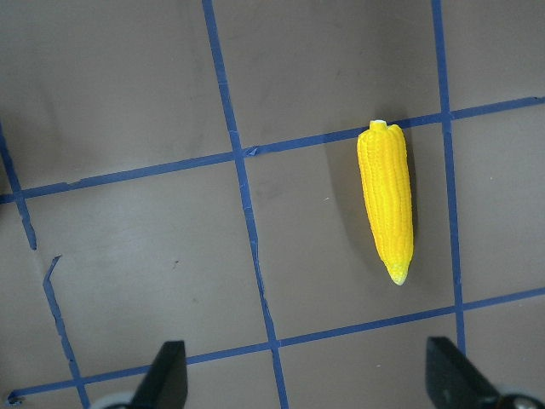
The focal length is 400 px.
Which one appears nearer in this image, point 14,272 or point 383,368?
point 14,272

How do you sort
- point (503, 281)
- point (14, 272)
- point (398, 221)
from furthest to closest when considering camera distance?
point (503, 281)
point (14, 272)
point (398, 221)

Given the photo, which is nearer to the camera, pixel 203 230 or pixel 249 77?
pixel 249 77

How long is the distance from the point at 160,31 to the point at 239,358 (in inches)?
15.45

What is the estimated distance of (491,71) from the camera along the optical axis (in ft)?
1.444

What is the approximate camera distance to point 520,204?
1.572 ft

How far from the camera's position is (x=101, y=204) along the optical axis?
44.6 cm

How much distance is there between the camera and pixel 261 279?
0.479m

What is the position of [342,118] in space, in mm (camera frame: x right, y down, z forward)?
(77, -98, 441)

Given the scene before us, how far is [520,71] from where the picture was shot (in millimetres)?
442

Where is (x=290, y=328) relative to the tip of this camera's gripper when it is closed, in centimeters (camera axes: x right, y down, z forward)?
(0.9, 9.6, 33.7)

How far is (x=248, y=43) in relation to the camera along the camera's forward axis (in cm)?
41.7

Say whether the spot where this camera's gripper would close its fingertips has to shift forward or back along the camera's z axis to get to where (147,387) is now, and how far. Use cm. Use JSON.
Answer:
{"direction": "back", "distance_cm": 4.7}

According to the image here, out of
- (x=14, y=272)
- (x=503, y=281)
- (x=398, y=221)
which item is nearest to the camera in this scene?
(x=398, y=221)

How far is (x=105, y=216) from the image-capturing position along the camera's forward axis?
1.474 ft

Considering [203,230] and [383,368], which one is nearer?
[203,230]

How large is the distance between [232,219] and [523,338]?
0.417 m

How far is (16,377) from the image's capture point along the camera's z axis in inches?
19.20

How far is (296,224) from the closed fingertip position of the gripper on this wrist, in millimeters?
308

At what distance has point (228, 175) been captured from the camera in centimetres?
44.8

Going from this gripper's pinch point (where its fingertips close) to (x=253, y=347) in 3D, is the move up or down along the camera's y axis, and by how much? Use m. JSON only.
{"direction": "down", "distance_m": 0.121}

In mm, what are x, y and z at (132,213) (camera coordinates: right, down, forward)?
(-161, 9, 450)

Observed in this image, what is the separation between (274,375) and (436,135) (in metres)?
0.358

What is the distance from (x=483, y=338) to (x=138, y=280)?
1.470 feet

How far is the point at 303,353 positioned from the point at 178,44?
39.4 centimetres

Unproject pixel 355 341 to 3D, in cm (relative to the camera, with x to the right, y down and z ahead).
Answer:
(10.5, 17.4, 50.8)

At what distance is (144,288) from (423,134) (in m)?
0.373
